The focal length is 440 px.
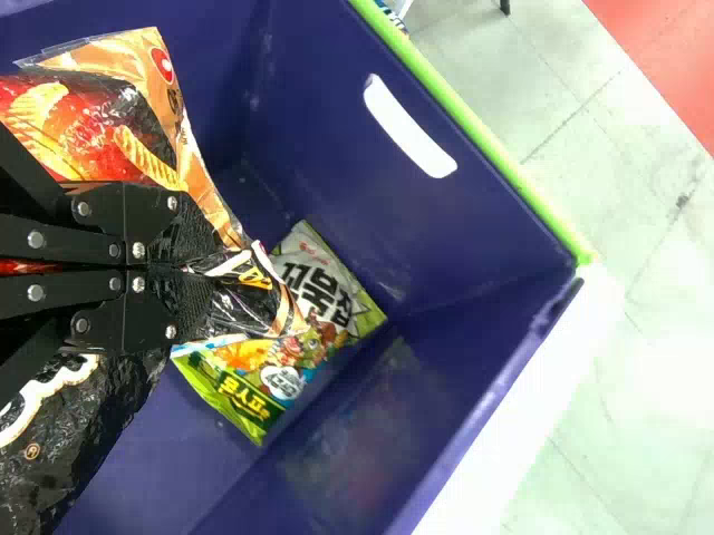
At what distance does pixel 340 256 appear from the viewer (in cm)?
43.5

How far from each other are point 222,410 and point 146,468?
0.251 ft

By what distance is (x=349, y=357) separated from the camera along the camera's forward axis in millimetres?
418

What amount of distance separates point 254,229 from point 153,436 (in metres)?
0.204

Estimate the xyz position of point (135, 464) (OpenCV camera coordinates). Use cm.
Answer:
(-18.8, 16.6, 36.1)

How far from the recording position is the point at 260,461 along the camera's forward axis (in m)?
0.383

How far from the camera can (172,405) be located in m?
0.383

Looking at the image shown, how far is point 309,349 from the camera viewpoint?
38.9 cm

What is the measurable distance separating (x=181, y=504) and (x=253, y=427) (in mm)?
86

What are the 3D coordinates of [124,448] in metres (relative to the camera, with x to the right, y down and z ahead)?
(-0.197, 0.153, 0.361)

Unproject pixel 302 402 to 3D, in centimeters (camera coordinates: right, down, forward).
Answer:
(-5.3, 12.5, 39.7)

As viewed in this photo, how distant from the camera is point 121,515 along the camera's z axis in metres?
0.348

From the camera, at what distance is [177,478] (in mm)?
369

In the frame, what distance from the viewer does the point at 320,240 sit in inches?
16.79

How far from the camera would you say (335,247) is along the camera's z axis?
1.423ft

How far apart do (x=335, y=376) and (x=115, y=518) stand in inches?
8.15

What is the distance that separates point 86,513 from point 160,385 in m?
0.106
